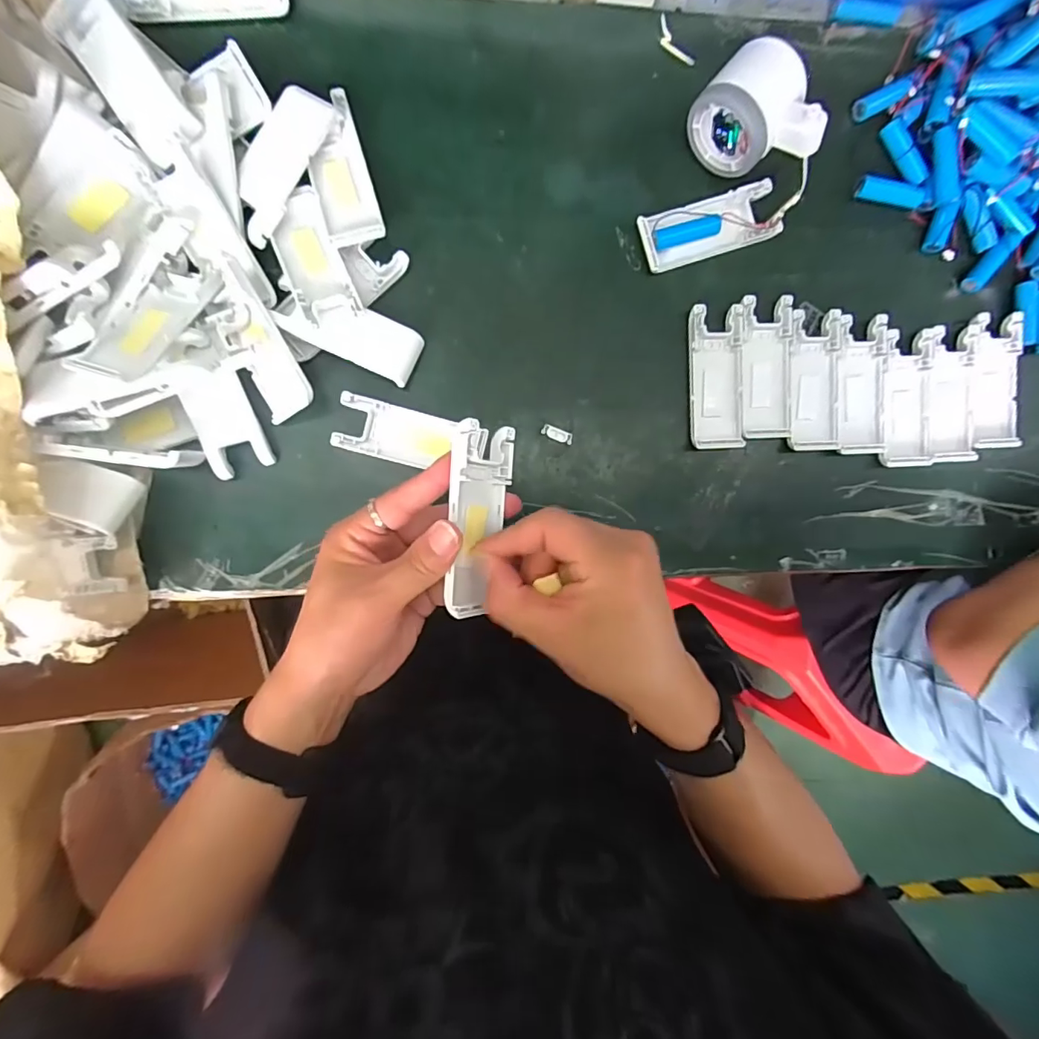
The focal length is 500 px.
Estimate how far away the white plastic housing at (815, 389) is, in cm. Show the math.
Opposite edges: (825, 314), (819, 451)
True size ≈ 10.5 cm
Size in pixels = √((825 - 819)² + (451 - 314)²) = 137 px
Depth = focal length × true size / size in pixels = 500 × 10.5 / 137 = 38.3 cm
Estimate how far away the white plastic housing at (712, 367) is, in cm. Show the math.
Opposite edges: (704, 304), (712, 450)
True size ≈ 10.9 cm
Size in pixels = √((712 - 704)² + (450 - 304)²) = 146 px
Depth = focal length × true size / size in pixels = 500 × 10.9 / 146 = 37.3 cm
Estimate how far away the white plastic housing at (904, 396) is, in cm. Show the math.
Opposite edges: (914, 339), (917, 466)
True size ≈ 10.0 cm
Size in pixels = √((917 - 914)² + (466 - 339)²) = 127 px
Depth = focal length × true size / size in pixels = 500 × 10.0 / 127 = 39.4 cm
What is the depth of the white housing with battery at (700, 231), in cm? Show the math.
Opposite edges: (645, 258), (781, 217)
True size ≈ 10.3 cm
Size in pixels = √((781 - 645)² + (258 - 217)²) = 142 px
Depth = focal length × true size / size in pixels = 500 × 10.3 / 142 = 36.3 cm
